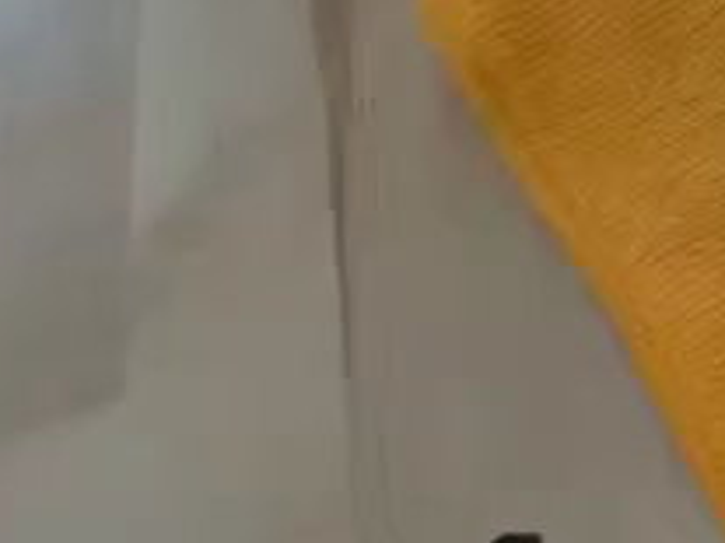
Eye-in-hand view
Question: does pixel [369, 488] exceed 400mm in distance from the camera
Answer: No

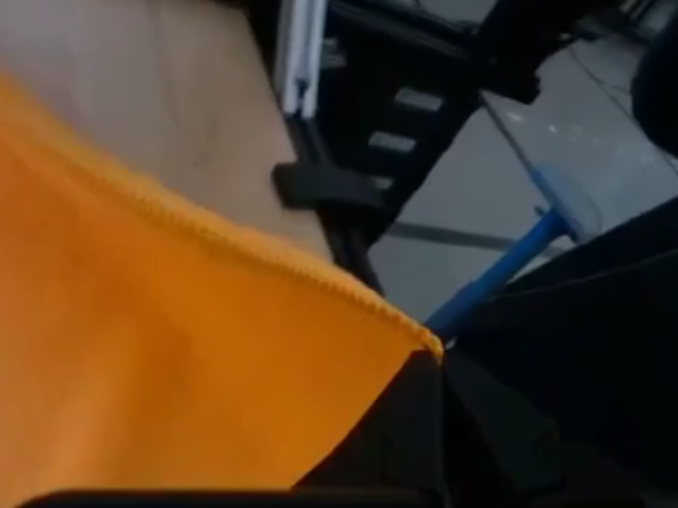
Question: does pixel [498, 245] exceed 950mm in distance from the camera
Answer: Yes

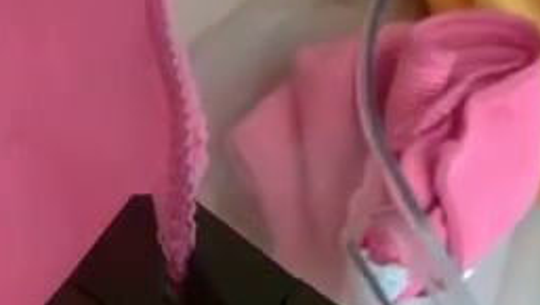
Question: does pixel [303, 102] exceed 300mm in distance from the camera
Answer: No

